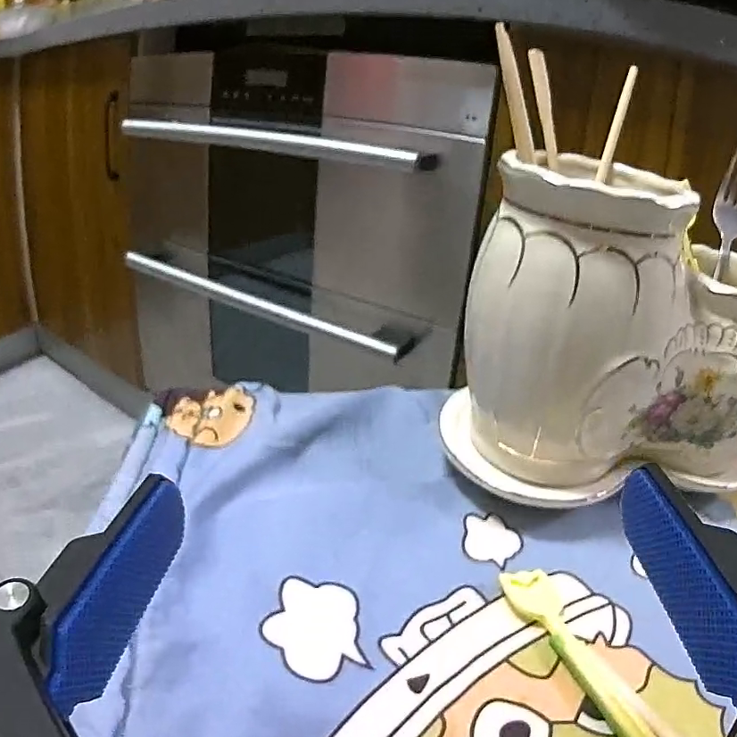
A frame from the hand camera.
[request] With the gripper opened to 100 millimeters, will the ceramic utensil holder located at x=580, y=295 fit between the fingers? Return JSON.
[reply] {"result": true}
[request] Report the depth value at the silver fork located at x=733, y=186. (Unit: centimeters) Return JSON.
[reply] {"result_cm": 26.8}
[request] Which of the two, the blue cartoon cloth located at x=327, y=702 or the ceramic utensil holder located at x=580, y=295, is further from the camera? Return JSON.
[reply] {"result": "ceramic utensil holder"}
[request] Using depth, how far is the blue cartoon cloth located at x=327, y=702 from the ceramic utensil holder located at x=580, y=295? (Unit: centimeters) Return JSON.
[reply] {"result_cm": 16.4}
